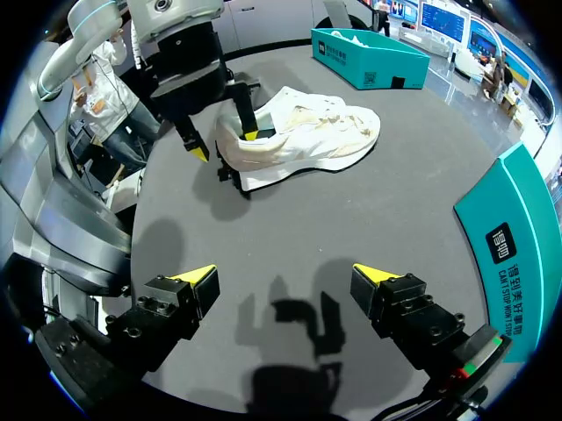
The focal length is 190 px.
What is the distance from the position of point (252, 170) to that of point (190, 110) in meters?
0.160

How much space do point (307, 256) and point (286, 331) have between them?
0.345 ft

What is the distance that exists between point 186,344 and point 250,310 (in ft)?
0.409

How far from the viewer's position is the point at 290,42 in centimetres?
184.1

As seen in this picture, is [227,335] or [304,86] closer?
[227,335]

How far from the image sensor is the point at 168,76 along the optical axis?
0.123m

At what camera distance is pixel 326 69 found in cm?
52.8

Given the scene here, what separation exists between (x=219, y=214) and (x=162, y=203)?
5.75 inches

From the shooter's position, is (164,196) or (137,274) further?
(164,196)

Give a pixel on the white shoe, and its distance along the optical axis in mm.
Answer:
(306, 136), 249 mm

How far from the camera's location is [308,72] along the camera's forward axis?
0.525m

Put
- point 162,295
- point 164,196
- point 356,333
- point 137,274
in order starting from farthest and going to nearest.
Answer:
point 164,196 → point 137,274 → point 356,333 → point 162,295

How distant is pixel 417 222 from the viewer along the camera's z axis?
0.237 meters

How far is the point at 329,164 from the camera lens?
291mm

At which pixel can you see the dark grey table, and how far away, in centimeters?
(351, 219), 25.8 centimeters

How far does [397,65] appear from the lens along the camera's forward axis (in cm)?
36.1

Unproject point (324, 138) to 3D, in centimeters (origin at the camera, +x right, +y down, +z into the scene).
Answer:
(5.9, -9.4, 26.0)

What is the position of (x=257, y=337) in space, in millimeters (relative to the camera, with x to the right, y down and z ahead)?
(-35, 175, 192)

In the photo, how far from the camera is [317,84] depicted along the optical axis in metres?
0.467
